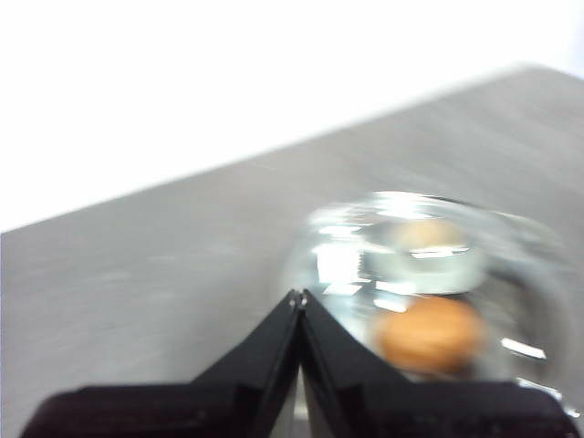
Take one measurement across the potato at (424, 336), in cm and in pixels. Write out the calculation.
Physical size ≈ 10.2 cm
Opposite edges: (373, 336), (484, 336)
Size in the image = 484 - 373 = 111 px
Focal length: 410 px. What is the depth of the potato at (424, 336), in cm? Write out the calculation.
Depth = focal length × physical size / size in the image = 410 × 10.2 / 111 = 37.7 cm
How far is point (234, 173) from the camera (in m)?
0.750
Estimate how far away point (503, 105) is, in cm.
84.1
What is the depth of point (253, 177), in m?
0.735
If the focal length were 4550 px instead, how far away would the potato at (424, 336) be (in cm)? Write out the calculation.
Depth = focal length × physical size / size in the image = 4550 × 10.2 / 111 = 418.1 cm
